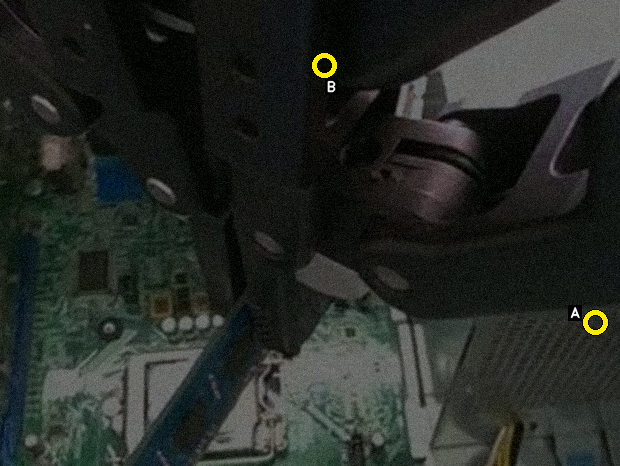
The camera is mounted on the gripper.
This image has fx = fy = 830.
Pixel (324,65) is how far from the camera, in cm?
8.6 centimetres
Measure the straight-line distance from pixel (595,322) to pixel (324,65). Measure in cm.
18.4 centimetres
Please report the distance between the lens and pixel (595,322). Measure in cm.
24.5 centimetres
